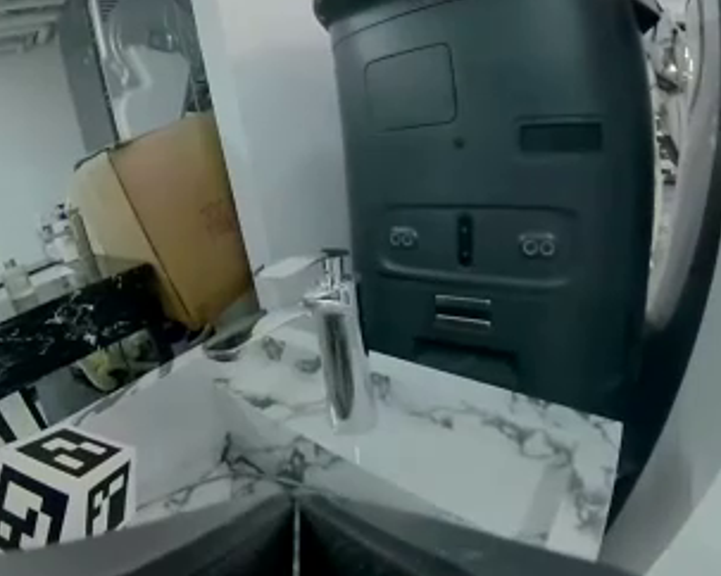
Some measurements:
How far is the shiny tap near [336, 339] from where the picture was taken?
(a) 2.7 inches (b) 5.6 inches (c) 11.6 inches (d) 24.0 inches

(c)

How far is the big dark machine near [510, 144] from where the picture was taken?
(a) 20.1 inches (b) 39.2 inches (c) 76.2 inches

(a)

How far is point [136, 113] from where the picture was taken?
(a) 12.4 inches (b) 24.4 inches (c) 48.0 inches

(c)

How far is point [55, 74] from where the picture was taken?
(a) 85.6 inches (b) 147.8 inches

(a)

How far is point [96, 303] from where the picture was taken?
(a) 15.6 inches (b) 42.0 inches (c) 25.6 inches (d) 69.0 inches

(c)

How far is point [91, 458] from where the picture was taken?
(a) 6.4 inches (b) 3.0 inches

(a)

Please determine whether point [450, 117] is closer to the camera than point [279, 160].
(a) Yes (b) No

(a)

